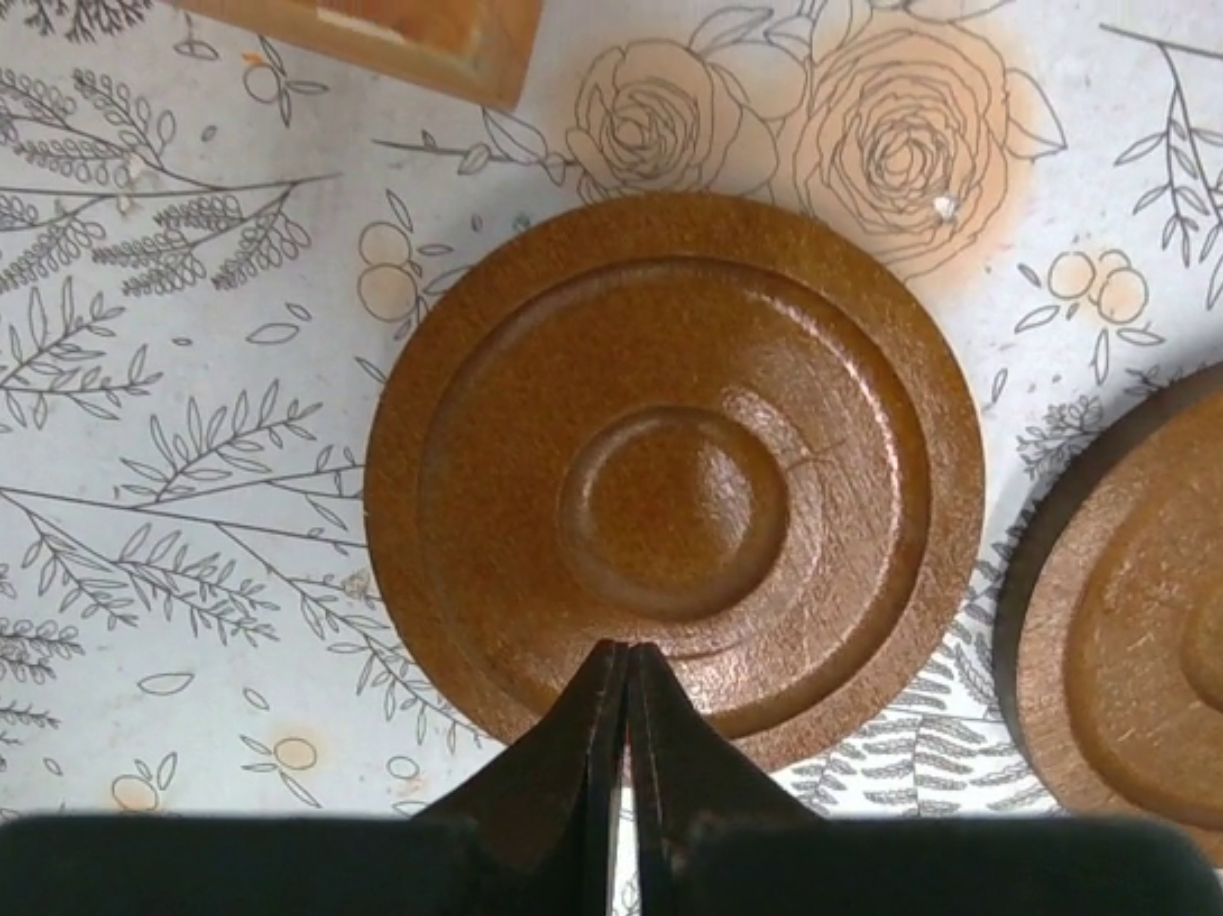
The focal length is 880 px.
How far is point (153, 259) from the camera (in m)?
0.147
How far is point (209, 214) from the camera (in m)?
0.145
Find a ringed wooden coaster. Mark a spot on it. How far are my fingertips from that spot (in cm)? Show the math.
Where the fingertips would meet: pixel (622, 659), depth ~ 14.9 cm
Ringed wooden coaster: pixel (681, 427), depth ~ 15.2 cm
Forward = object depth - fingertip depth = 15.2 - 14.9 = 0.3 cm
Right of the fingertips ~ 1.0 cm
Down from the fingertips ~ -4.0 cm
Distance = sqrt(forward**2 + right**2 + down**2) = sqrt(0.3**2 + 1.0**2 + (-4.0)**2) = 4.1 cm
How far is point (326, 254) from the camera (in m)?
0.147
